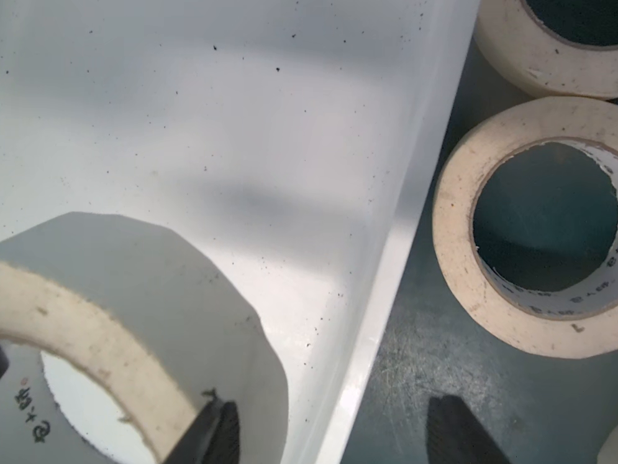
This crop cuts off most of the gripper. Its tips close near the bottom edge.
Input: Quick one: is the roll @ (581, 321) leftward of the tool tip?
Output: No
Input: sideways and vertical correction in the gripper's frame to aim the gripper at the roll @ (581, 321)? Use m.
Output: 0.122 meters to the right; 0.047 meters down
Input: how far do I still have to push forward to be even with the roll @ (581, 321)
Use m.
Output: 0.090 meters
